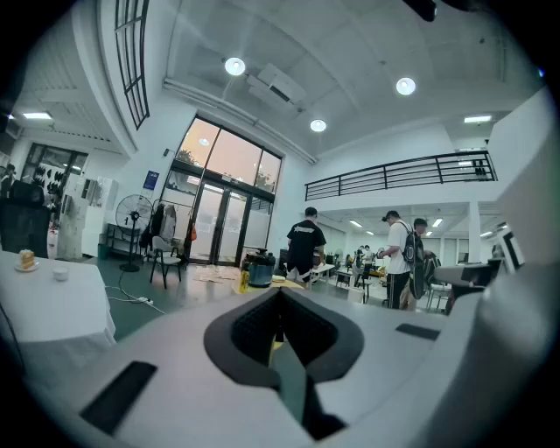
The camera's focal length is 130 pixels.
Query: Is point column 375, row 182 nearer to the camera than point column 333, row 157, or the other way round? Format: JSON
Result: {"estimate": "point column 375, row 182"}
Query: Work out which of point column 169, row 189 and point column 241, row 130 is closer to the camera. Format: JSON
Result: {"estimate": "point column 169, row 189"}
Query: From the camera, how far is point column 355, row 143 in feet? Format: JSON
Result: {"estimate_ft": 12.9}
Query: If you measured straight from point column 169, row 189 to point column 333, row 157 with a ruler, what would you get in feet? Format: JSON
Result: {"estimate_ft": 18.5}
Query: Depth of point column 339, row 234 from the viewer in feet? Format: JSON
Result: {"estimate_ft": 23.4}
